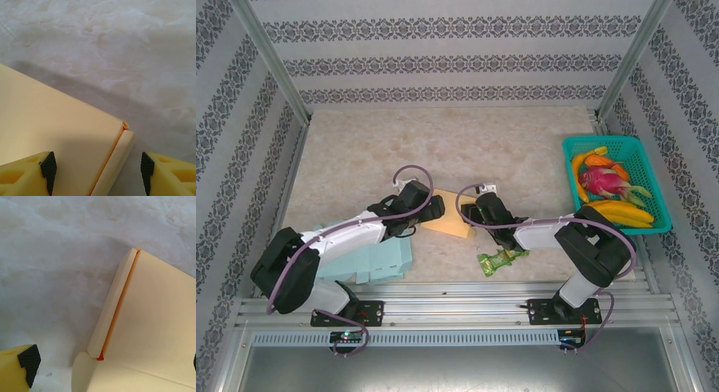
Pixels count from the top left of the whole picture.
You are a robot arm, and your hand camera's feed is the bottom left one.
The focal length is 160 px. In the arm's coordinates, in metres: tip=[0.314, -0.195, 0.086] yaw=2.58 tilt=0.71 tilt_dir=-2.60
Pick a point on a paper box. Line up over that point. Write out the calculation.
Paper box: pixel (168, 326)
Going straight down, the gripper lands at: (101, 346)
Gap right in the image ~ 0.060 m
Gap up in the image ~ 0.014 m
Image right, in the arm's axes = (cos(yaw), sin(yaw)) = (cos(2.58), sin(2.58)) = (-0.846, 0.533)
Image up, in the arm's axes = (-sin(yaw), cos(yaw)) = (-0.533, -0.846)
Move = gap right * image right + gap up * image up = 0.060 * (-0.846, 0.533) + 0.014 * (-0.533, -0.846) = (-0.058, 0.020) m
Goal = tip + move = (0.314, -0.195) + (-0.058, 0.020) = (0.256, -0.175) m
Length of the move = sqrt((-0.058)**2 + 0.020**2) = 0.061 m
Already lined up (within 0.02 m)? 0.061 >= 0.02, so no
